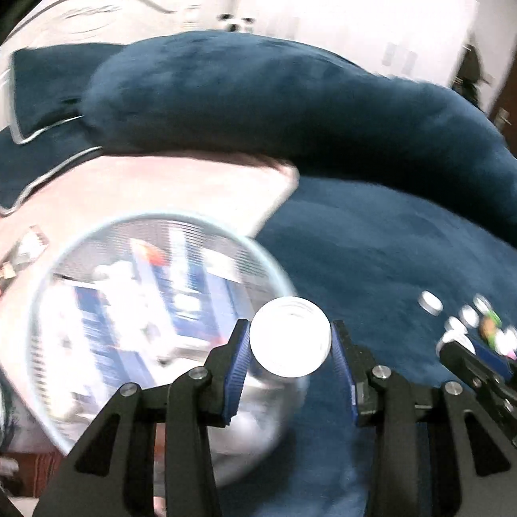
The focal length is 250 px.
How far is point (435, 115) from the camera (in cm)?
40.4
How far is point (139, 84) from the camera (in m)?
0.343
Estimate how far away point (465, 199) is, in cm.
53.6
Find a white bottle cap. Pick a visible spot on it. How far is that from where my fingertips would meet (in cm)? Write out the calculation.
Where the fingertips would meet: at (293, 329), depth ≈ 13.1 cm
White bottle cap: at (290, 334), depth ≈ 11.6 cm
Forward = object depth - fingertip depth = 11.6 - 13.1 = -1.5 cm
Right of the fingertips ≈ -0.1 cm
Down from the fingertips ≈ -0.1 cm
Total distance = √(forward² + right² + down²) = √((-1.5)² + (-0.1)² + (-0.1)²) = 1.5 cm
